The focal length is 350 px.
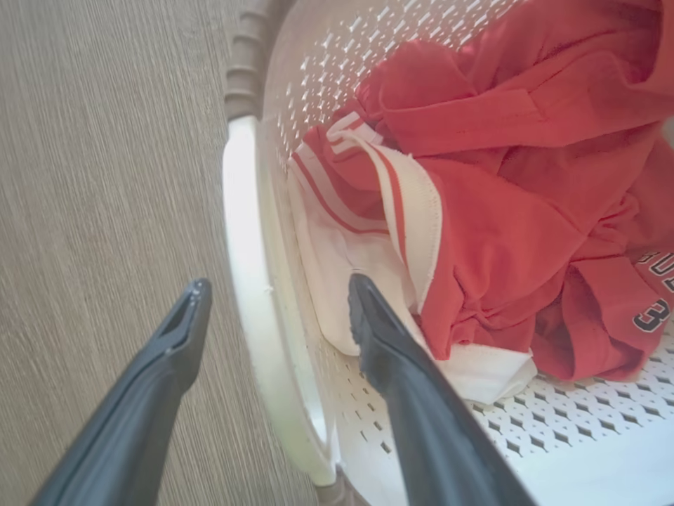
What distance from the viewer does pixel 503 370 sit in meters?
0.198

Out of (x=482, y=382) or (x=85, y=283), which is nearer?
(x=482, y=382)

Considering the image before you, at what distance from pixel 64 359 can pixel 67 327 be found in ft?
0.092

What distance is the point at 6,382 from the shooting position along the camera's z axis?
25.5 centimetres

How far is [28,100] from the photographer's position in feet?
0.777

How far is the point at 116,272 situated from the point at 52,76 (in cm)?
16.8

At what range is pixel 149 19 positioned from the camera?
24.6cm

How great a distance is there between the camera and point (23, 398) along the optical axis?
25.8 cm

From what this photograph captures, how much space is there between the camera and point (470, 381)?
7.82 inches

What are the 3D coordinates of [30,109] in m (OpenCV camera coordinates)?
(-0.248, -0.116, 0.238)

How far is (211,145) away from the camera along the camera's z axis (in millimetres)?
263

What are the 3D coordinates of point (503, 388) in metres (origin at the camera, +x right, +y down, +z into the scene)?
(0.089, 0.074, 0.201)

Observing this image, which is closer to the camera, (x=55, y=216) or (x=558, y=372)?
(x=558, y=372)

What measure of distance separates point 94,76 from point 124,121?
0.143ft

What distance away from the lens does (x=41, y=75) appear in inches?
9.32

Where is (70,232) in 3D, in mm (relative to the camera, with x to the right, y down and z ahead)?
(-219, -16, 253)

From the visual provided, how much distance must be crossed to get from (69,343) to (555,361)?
0.355 m

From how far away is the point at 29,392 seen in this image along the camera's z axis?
0.849 feet

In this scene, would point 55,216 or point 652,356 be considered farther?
point 55,216

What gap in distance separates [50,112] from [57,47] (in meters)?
0.052

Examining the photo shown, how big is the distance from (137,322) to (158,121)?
0.166 m
